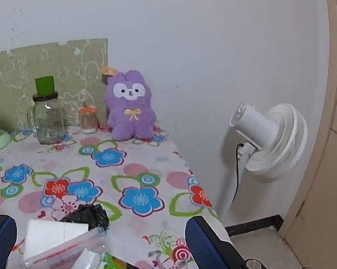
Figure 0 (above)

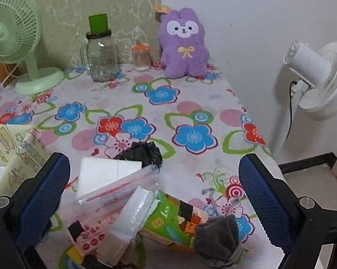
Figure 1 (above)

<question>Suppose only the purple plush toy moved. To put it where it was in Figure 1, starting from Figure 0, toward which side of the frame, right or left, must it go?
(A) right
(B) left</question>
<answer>A</answer>
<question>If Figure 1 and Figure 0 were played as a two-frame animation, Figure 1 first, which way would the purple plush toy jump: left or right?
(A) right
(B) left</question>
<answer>B</answer>
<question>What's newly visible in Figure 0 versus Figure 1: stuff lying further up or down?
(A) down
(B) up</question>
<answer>B</answer>
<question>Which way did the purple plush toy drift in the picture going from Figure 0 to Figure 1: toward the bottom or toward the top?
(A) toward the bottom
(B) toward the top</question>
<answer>B</answer>
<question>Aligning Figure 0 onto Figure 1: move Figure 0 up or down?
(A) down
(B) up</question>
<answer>B</answer>
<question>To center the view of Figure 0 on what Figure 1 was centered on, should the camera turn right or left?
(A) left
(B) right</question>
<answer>A</answer>
